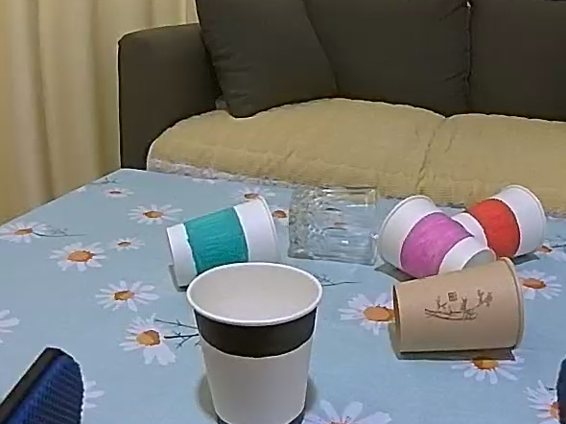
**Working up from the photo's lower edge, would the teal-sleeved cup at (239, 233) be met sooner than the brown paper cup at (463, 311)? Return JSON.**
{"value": "no"}

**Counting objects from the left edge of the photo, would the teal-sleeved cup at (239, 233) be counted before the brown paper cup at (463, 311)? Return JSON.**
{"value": "yes"}

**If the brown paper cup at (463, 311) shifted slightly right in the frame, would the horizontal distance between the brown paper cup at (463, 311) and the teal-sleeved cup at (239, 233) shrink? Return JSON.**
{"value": "no"}

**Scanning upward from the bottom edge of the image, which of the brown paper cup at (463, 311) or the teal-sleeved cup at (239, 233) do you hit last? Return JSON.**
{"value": "the teal-sleeved cup"}

